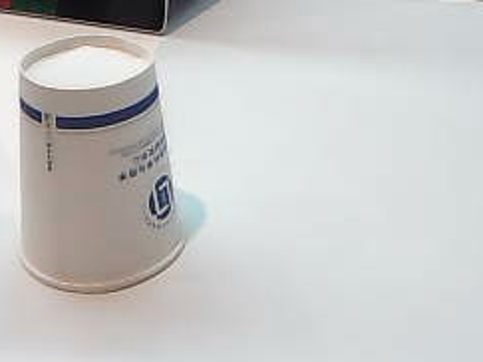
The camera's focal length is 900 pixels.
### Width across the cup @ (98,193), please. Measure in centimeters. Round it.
Something like 6 cm.

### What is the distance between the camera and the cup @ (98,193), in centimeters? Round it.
It's about 35 cm away.

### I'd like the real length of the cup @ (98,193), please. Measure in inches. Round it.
around 4 in

